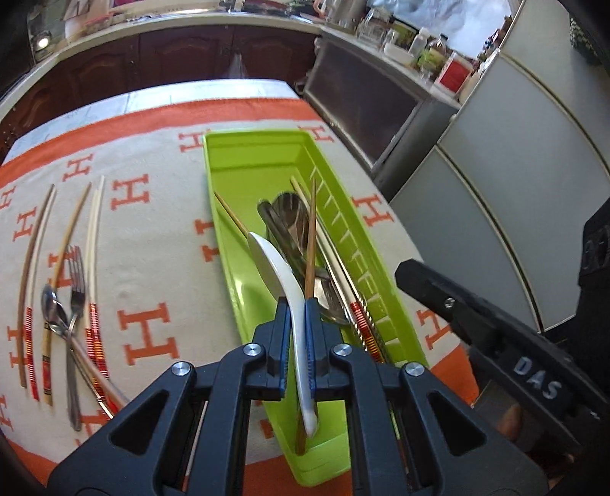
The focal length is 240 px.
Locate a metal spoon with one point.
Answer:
(52, 309)

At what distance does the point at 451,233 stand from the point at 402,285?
1.706ft

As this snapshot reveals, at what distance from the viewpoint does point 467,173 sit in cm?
44.3

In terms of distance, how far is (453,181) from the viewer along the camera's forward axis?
480 mm

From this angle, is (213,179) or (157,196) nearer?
(157,196)

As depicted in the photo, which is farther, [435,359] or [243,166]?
[243,166]

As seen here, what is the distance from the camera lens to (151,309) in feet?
0.501

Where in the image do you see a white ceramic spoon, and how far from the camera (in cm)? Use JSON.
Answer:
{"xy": [267, 260], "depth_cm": 13.2}

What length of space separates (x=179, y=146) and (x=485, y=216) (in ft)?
1.999

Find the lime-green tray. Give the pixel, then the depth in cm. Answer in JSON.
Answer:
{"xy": [248, 160], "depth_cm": 24.7}

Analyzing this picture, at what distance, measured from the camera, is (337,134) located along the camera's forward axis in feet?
2.582

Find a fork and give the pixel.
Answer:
(76, 282)

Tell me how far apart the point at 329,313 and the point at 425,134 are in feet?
1.991

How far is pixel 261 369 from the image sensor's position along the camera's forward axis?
0.074 m

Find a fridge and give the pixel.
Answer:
[515, 191]

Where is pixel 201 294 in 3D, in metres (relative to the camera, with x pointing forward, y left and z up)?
(0.172, 0.078, -0.044)

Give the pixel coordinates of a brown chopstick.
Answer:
[312, 244]

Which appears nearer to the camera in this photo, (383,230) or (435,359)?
(435,359)

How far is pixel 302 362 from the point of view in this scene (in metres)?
0.091

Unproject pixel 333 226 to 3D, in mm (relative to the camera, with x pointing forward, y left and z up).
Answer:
(226, -33, 12)

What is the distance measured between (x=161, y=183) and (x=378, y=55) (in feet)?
2.419

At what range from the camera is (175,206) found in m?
0.206

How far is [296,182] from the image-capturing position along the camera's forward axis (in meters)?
0.252
